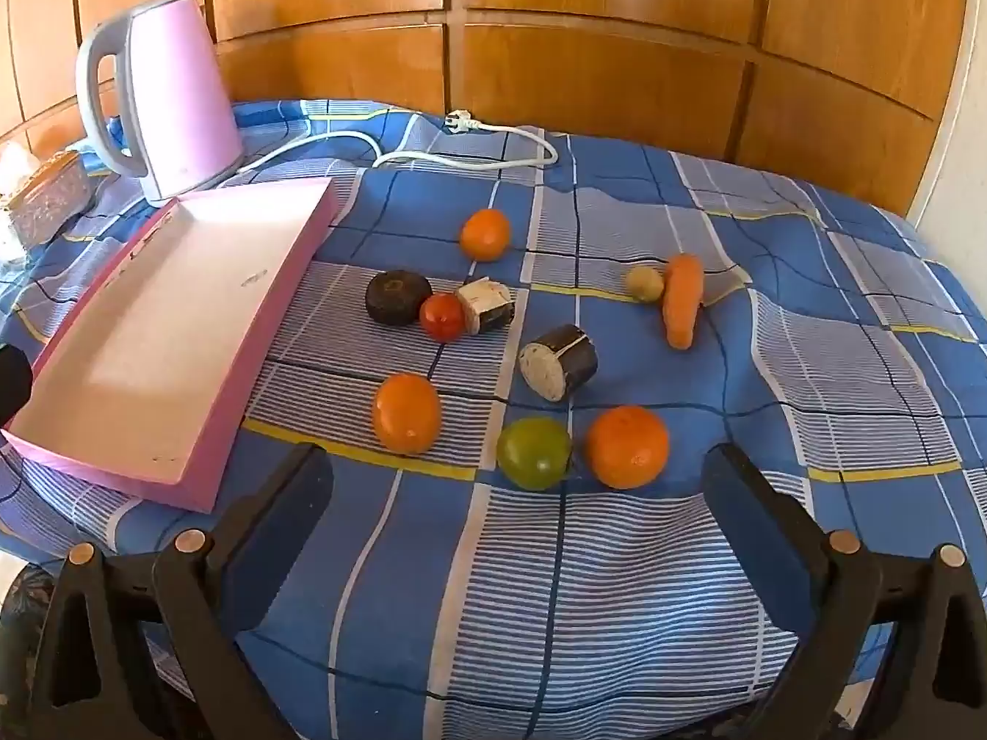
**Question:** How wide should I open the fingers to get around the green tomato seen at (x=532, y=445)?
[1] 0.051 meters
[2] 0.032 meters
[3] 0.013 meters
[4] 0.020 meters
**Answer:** 2

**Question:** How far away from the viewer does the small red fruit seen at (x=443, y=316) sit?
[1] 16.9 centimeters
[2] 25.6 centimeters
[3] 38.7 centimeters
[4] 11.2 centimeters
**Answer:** 2

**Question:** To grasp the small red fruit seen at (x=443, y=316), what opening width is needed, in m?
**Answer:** 0.026 meters

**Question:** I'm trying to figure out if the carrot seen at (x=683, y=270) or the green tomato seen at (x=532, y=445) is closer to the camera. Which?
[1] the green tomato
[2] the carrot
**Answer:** 1

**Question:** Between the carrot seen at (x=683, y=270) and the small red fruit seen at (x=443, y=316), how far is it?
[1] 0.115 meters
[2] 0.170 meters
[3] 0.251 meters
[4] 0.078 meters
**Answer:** 2

